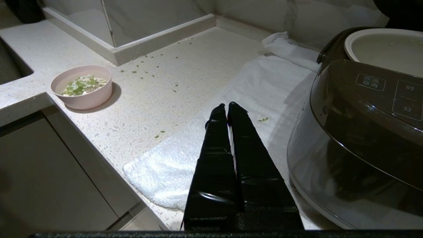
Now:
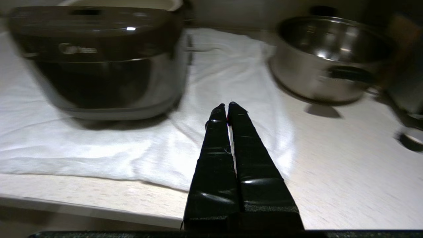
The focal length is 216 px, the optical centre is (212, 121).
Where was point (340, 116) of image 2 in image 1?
hidden
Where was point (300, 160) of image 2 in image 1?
hidden
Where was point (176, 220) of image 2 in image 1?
hidden
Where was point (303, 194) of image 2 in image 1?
hidden
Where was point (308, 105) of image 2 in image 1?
hidden
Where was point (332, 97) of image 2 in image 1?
hidden
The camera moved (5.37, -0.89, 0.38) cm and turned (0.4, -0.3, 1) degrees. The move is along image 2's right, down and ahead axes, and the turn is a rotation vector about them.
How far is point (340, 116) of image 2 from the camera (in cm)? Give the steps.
Same point in image 1: hidden, so can't triangulate
Estimated depth ≈ 44.7 cm
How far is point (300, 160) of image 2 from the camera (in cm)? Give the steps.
Same point in image 1: hidden, so can't triangulate
Estimated depth ≈ 37.3 cm
